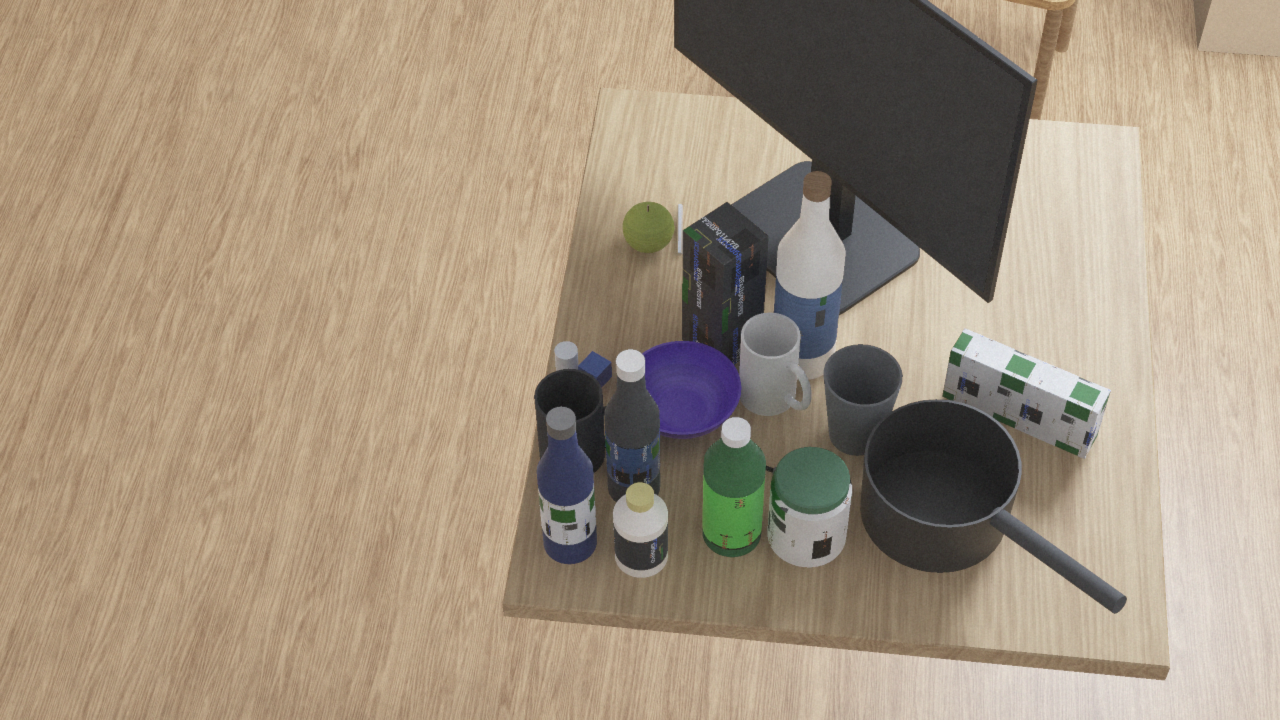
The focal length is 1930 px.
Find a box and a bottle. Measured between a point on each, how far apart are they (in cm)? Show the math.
Box: pixel (1025, 393), depth ≈ 218.3 cm
Bottle: pixel (812, 276), depth ≈ 214.0 cm
Difference across the image ≈ 27.8 cm
Depth difference = 218.3 - 214.0 = 4.3 cm
Distance = √(difference across the image² + depth difference²) = √(27.8² + 4.3²) = 28.1 cm
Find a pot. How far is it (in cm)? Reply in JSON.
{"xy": [953, 486], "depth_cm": 218.5}
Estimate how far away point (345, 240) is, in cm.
362.5
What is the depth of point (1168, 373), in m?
3.404
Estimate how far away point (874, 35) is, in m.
2.089
